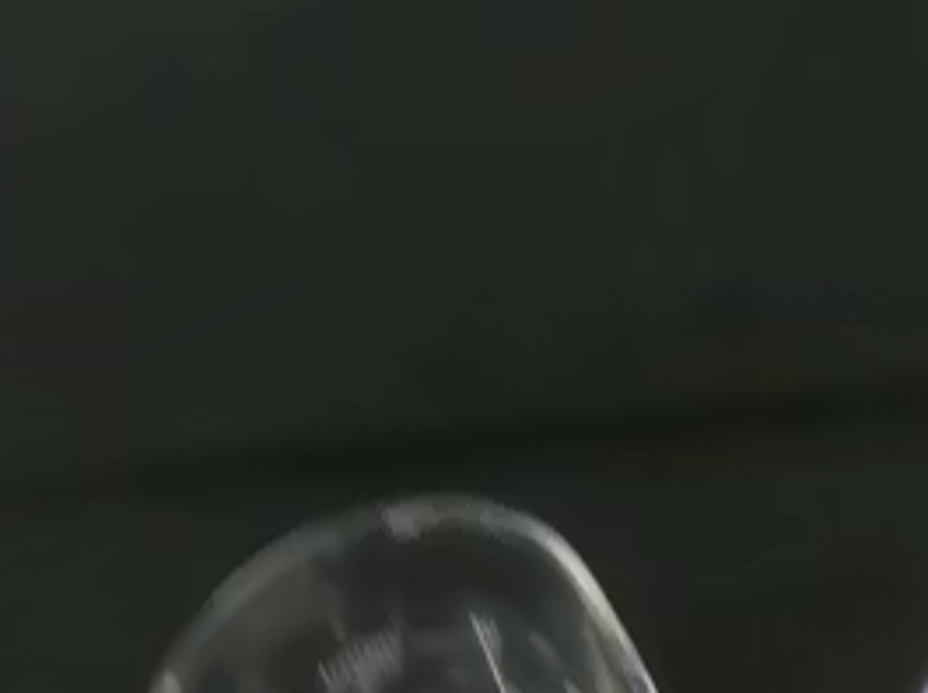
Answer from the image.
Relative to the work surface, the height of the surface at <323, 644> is 8.3 cm.
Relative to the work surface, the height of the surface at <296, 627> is 8.8 cm.
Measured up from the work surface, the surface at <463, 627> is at 7.5 cm.
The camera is 32.2 cm above the work surface.
